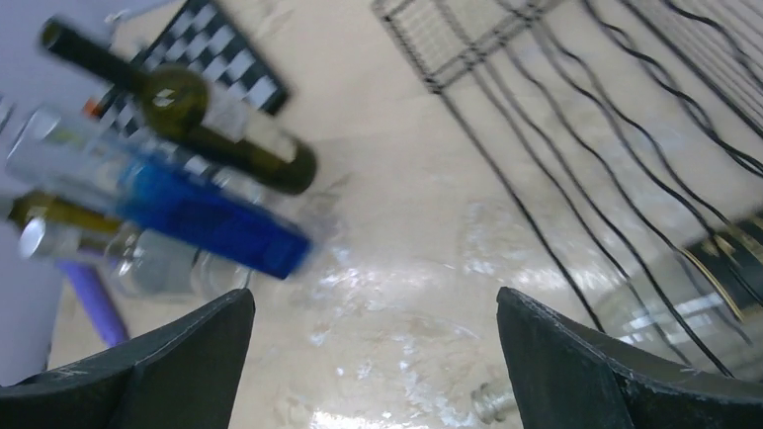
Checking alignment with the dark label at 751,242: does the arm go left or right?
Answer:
Right
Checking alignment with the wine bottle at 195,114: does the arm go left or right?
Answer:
Left
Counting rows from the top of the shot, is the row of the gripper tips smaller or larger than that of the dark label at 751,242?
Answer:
Larger
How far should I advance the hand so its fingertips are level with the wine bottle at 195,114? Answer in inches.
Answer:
10.6 inches
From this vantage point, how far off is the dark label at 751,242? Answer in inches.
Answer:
10.4 inches
